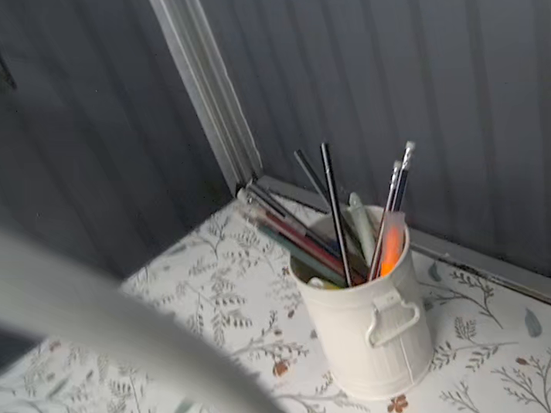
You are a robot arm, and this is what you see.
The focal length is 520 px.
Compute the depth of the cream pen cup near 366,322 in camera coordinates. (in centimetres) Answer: The cream pen cup near 366,322 lies at roughly 35.6 centimetres from the camera.
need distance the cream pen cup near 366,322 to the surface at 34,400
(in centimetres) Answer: From the cream pen cup near 366,322 to the surface at 34,400 it is 37.8 centimetres.
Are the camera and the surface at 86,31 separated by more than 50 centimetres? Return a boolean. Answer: True
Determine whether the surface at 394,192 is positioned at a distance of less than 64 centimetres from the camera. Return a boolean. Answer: True
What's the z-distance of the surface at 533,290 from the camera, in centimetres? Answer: Relative to the camera, the surface at 533,290 sits at a depth of 42.7 centimetres.
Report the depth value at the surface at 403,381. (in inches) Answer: Seen from the camera, the surface at 403,381 lies at a depth of 15.4 inches.
